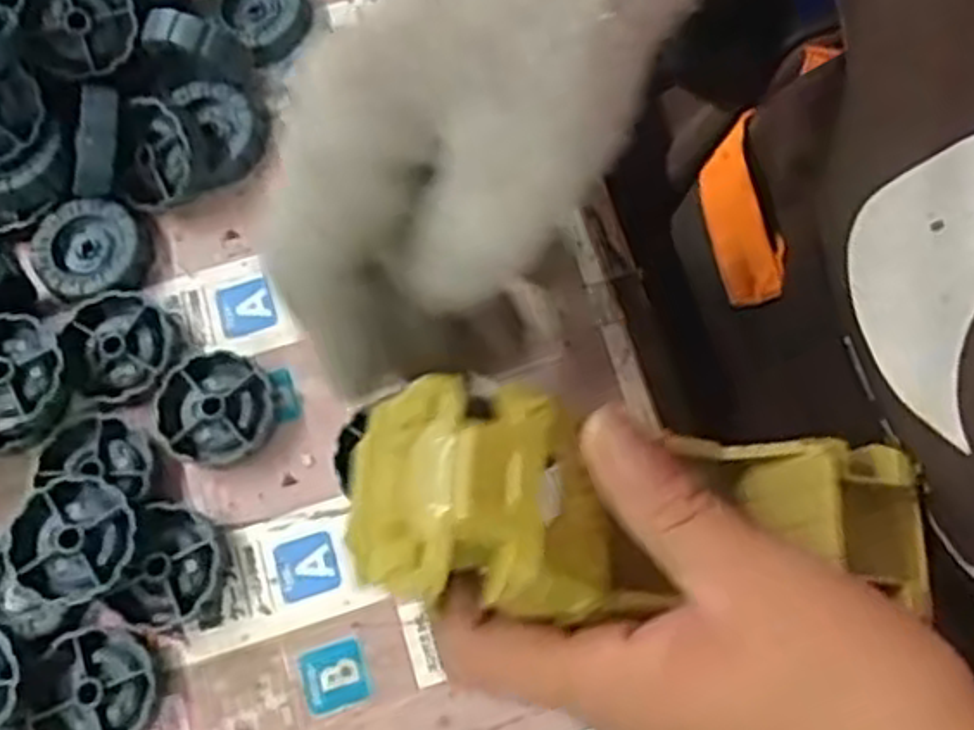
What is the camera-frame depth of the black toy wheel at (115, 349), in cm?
37.0
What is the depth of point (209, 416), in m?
0.361
